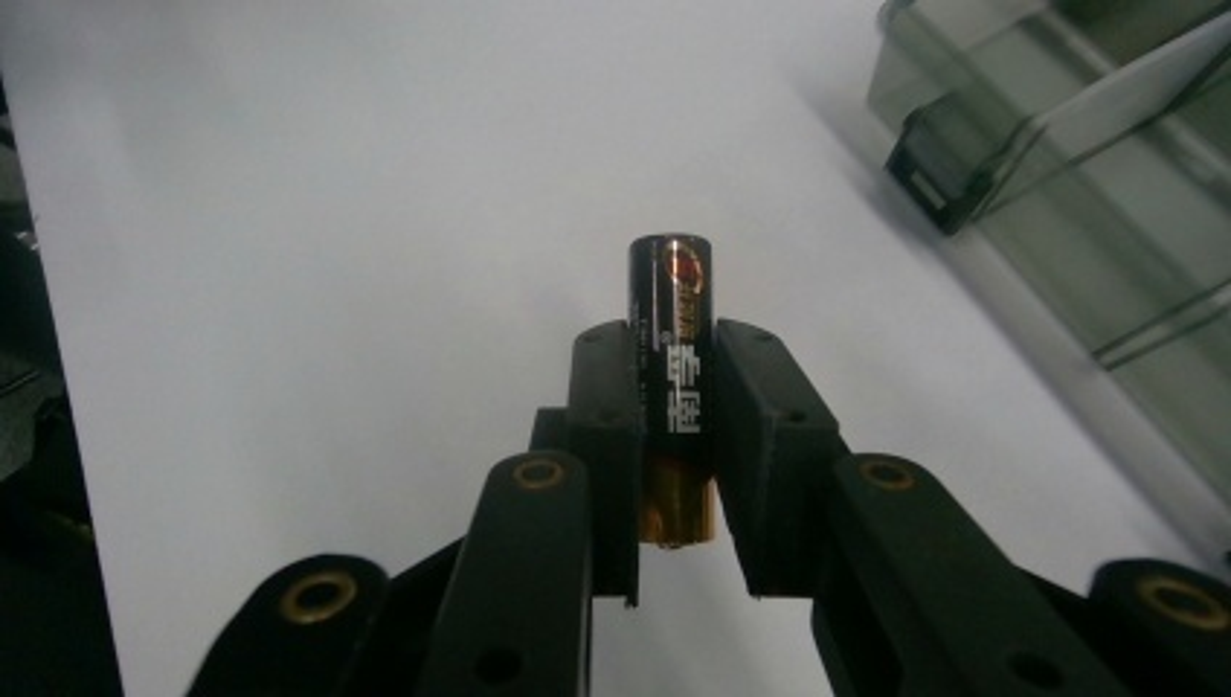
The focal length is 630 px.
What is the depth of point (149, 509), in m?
0.185
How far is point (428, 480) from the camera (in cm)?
17.5
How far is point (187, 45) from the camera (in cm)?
24.4
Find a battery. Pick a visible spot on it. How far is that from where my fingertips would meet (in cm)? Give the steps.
Where the fingertips would meet: pixel (664, 384), depth ~ 11.2 cm
Battery: pixel (669, 257), depth ~ 9.4 cm
Forward = object depth - fingertip depth = 9.4 - 11.2 = -1.8 cm
Right of the fingertips ~ -0.1 cm
Down from the fingertips ~ -2.0 cm
Distance = sqrt(forward**2 + right**2 + down**2) = sqrt((-1.8)**2 + (-0.1)**2 + (-2.0)**2) = 2.7 cm
